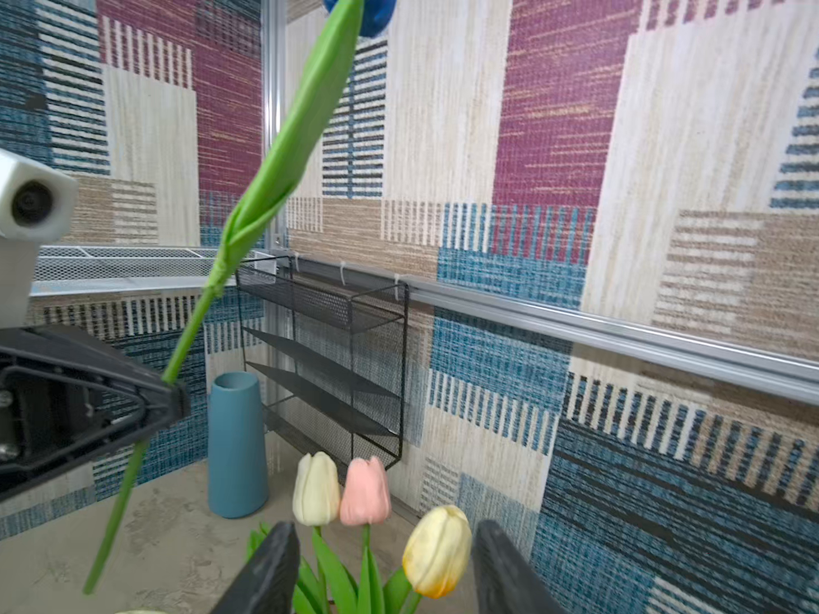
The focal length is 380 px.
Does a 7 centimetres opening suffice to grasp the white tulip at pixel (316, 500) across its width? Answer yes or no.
Yes.
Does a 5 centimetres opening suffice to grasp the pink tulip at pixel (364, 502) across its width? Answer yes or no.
Yes.
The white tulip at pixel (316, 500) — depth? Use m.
Approx. 0.250 metres.
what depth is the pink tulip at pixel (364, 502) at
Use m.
Approx. 0.250 metres.
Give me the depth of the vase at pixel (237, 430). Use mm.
Approx. 592 millimetres.
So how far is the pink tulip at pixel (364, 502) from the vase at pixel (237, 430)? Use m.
Approx. 0.407 metres.
